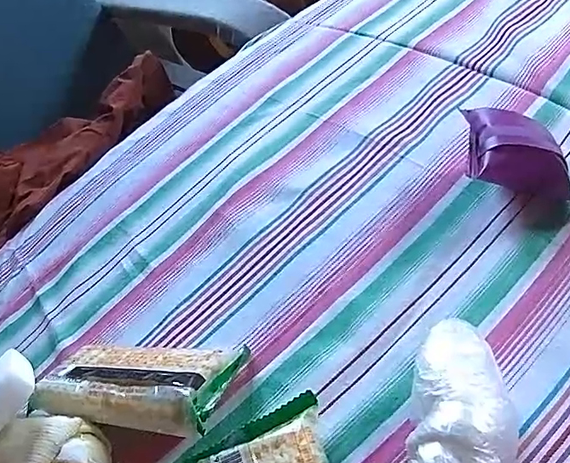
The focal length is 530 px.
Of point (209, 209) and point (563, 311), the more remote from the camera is point (209, 209).
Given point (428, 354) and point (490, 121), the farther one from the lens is point (490, 121).
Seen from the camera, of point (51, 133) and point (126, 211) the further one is point (51, 133).
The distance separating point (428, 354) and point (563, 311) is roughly 7.8cm.
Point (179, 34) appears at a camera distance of 122.5cm.
